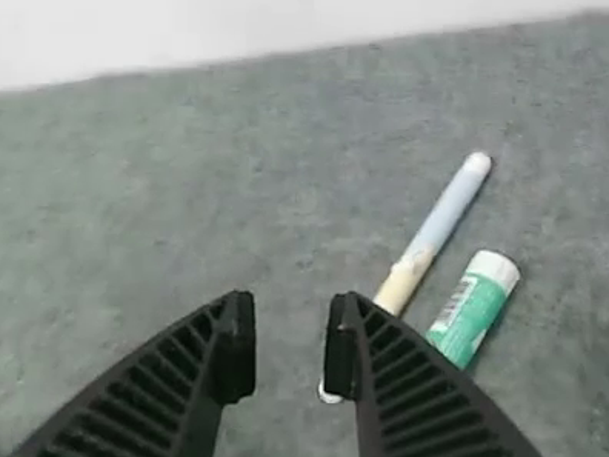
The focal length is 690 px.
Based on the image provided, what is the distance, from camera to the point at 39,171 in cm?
46.1

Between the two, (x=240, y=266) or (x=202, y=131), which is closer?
(x=240, y=266)

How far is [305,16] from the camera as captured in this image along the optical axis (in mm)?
443

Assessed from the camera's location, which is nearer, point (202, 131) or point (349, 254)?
point (349, 254)

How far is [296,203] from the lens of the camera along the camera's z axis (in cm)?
37.5

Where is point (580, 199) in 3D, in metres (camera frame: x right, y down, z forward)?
(0.129, -0.014, 0.322)

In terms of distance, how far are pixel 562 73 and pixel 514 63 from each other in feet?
0.09

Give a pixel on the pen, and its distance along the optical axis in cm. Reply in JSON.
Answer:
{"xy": [437, 233], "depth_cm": 32.6}

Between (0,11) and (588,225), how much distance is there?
0.41 m

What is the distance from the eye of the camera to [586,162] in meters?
0.34

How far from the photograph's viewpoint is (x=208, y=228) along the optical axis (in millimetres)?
382

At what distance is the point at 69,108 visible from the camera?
50.0 cm

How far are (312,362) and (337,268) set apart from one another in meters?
0.05

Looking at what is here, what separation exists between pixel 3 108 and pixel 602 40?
0.42 meters

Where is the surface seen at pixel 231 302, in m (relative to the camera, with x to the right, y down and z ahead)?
(-0.013, 0.013, 0.121)

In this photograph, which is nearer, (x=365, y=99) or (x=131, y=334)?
(x=131, y=334)

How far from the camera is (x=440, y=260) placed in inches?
12.81

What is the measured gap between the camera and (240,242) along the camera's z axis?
0.37m
